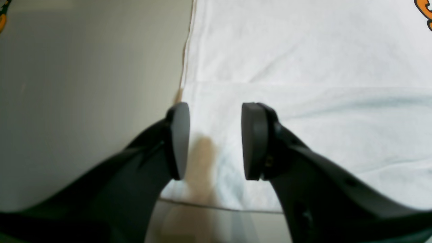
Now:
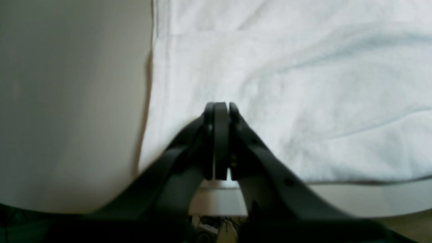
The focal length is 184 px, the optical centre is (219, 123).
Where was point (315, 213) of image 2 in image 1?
on the gripper
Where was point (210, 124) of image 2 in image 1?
on the gripper
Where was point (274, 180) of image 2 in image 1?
on the gripper
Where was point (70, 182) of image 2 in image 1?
out of view
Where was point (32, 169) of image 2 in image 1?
out of view
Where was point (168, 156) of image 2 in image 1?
on the gripper
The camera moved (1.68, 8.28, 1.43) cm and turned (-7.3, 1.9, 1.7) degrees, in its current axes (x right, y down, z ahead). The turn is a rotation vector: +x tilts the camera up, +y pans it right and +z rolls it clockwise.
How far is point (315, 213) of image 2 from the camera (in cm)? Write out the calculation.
Match in image 1: it moves with the camera, so can't triangulate
Depth: about 5.0 cm
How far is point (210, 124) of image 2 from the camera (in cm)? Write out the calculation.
Match in image 1: it moves with the camera, so can't triangulate
Depth: about 10.2 cm
